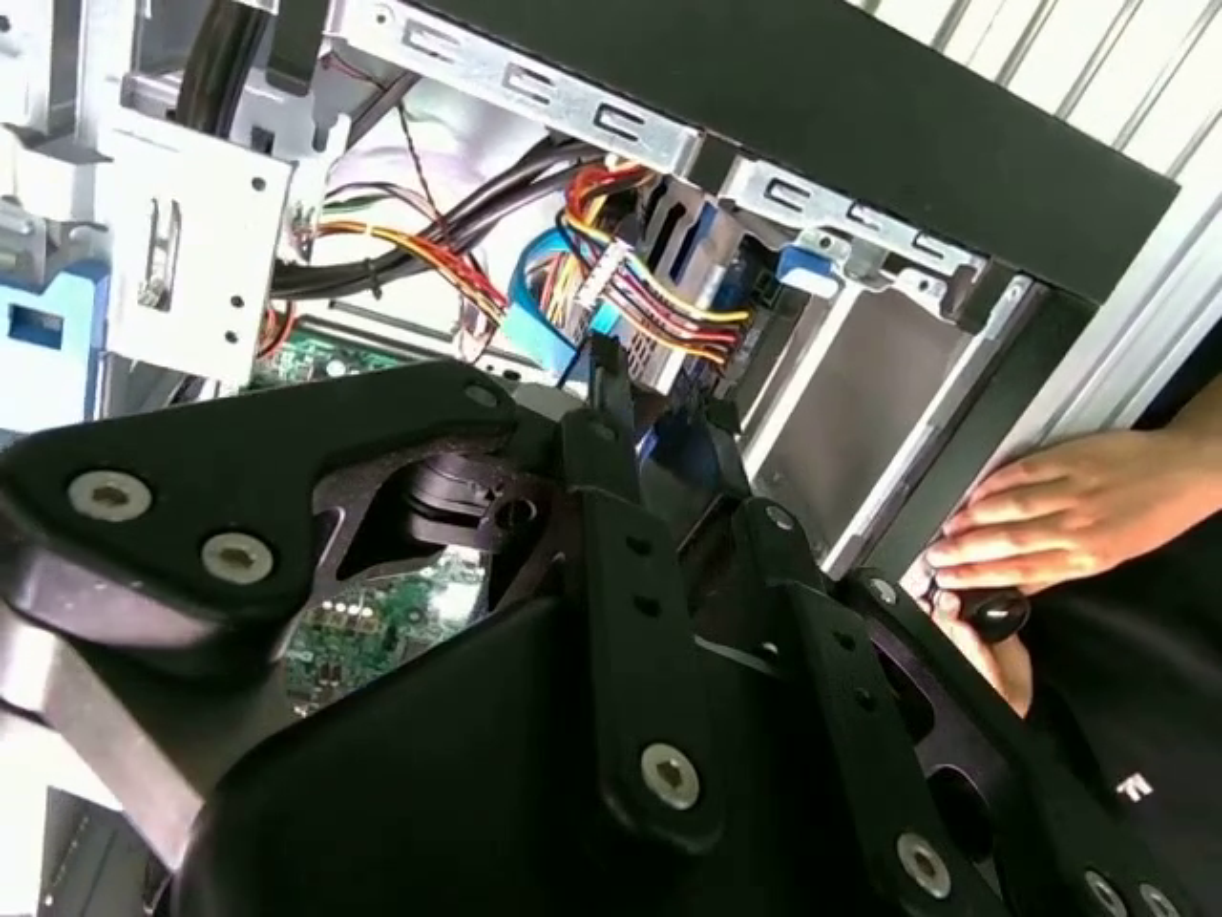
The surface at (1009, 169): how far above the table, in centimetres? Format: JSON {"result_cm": 17.1}
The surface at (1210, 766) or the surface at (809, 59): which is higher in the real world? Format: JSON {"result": "surface at (809, 59)"}
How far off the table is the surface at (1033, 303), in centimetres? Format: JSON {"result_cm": 16.8}
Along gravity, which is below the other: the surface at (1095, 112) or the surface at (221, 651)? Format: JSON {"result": "surface at (1095, 112)"}
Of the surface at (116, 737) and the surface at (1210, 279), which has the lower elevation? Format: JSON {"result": "surface at (1210, 279)"}
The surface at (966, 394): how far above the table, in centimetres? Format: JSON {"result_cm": 16.5}
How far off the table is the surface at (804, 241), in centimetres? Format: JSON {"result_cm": 15.5}
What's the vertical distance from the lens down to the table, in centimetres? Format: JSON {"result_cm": 35.3}
